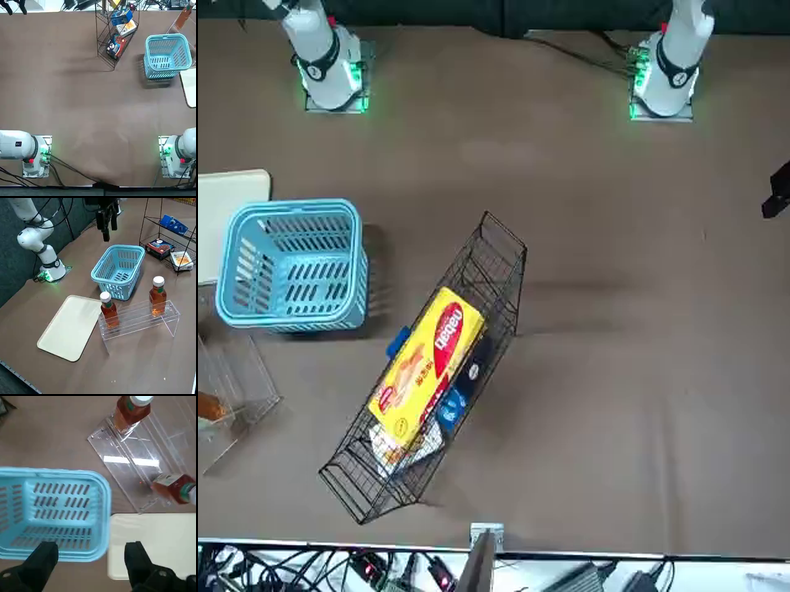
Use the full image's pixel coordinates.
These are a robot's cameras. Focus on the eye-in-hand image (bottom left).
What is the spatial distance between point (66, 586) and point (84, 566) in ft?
0.379

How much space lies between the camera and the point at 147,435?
1.719ft

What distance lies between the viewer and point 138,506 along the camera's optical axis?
0.563 metres

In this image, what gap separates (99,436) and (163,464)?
0.238 metres

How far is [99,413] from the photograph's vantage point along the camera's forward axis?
1.694 feet

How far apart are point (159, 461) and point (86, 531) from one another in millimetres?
346

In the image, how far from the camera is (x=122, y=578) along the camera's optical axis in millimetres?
607

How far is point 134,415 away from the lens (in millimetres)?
310

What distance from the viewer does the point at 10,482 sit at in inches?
18.47

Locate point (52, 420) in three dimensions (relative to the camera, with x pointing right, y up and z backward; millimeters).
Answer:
(-151, 243, -523)

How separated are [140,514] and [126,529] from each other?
0.076 m

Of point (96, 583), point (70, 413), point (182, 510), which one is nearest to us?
point (70, 413)

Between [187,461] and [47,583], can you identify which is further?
[47,583]

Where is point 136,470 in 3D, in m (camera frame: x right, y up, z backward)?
(0.135, 0.082, -0.543)

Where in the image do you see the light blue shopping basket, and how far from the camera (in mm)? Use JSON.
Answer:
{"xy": [43, 471], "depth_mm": 373}

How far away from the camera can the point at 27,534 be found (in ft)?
1.642

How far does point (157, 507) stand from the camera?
562 millimetres

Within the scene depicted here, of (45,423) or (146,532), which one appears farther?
(146,532)
